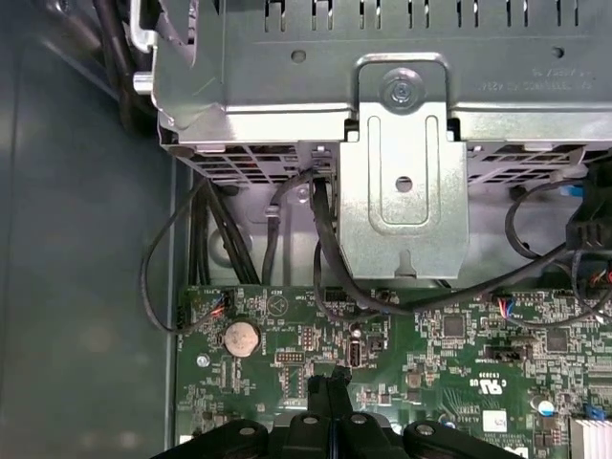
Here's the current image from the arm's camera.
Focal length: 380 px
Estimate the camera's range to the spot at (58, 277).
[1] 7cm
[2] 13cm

[2] 13cm

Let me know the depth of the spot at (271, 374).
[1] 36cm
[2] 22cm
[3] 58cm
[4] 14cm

[2] 22cm

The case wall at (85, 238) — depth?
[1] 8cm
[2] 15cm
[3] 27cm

[2] 15cm

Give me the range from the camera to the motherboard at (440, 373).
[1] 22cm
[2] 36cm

[1] 22cm

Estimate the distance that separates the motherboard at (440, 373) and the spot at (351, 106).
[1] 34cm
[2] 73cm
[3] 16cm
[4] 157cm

[3] 16cm

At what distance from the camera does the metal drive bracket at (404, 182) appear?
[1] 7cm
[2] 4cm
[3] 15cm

[3] 15cm

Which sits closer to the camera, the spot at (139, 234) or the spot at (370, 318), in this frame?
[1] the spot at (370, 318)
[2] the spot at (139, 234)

[2] the spot at (139, 234)

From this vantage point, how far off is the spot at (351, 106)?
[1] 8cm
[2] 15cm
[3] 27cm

[2] 15cm

